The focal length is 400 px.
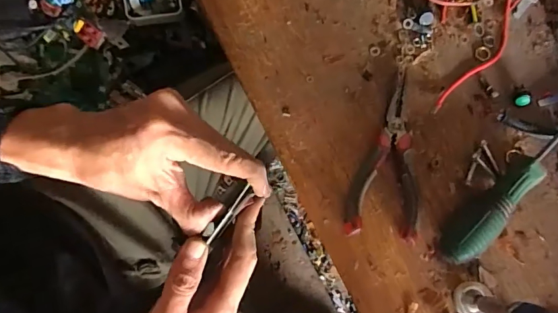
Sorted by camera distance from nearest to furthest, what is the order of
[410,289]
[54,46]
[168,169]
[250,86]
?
[168,169] → [410,289] → [250,86] → [54,46]

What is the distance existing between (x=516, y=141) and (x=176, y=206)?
11.62 inches

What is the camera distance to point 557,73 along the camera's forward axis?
36.3cm

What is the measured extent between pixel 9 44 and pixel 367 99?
55.5 centimetres

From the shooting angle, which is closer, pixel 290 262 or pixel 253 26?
pixel 253 26

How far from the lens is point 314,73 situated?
37.6 centimetres

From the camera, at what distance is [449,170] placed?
34.5 cm

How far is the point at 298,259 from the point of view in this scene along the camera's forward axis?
3.332 feet

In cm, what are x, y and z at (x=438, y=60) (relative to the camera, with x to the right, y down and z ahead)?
(15.2, -9.2, 37.2)

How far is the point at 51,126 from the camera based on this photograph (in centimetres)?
29.8

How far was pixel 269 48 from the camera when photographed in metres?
0.383

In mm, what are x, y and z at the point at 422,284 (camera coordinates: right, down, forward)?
(118, 105, 322)

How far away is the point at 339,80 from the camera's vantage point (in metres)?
0.373

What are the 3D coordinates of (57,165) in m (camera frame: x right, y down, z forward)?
(-0.155, 0.007, 0.295)

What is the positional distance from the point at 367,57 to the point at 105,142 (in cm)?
23.9

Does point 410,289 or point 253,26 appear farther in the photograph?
point 253,26

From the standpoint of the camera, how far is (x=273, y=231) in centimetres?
102.7

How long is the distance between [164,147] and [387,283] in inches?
8.07

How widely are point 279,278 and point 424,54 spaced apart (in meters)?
0.769

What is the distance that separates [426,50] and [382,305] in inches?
9.23

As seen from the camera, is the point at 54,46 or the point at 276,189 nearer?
the point at 54,46

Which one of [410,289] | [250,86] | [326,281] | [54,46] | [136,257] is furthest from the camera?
[326,281]

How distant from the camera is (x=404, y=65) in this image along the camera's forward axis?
0.371 meters
